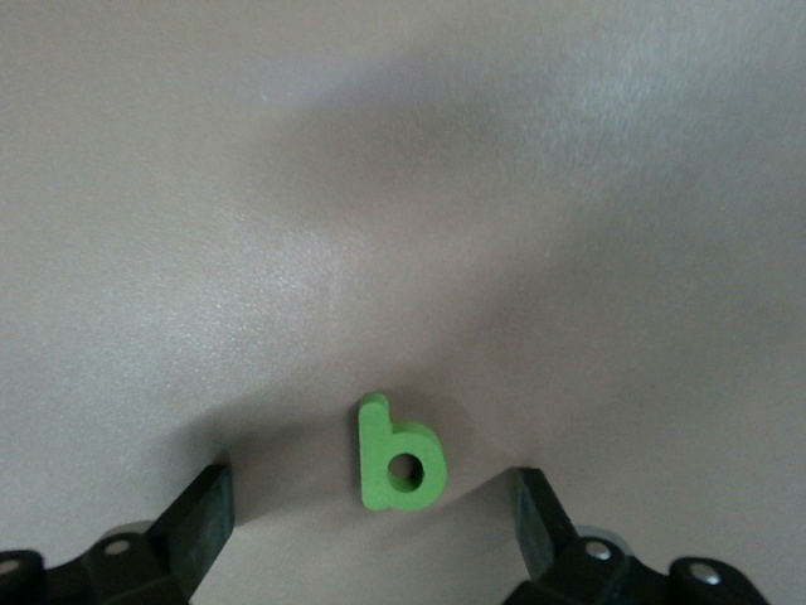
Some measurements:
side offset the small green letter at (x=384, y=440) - 0.2 in to the right.
